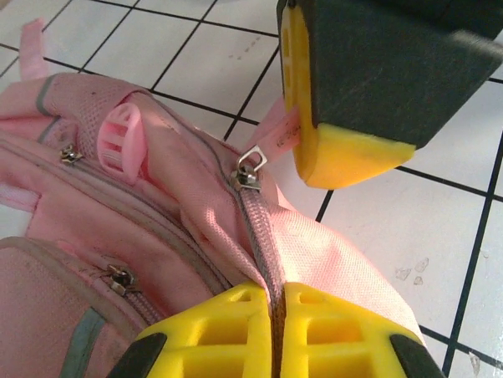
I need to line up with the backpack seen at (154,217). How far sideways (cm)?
left 5.2
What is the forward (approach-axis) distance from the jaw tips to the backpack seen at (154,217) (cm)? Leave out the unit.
5.8
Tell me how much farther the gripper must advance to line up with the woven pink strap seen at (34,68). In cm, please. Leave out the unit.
31.5
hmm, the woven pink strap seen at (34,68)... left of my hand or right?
left
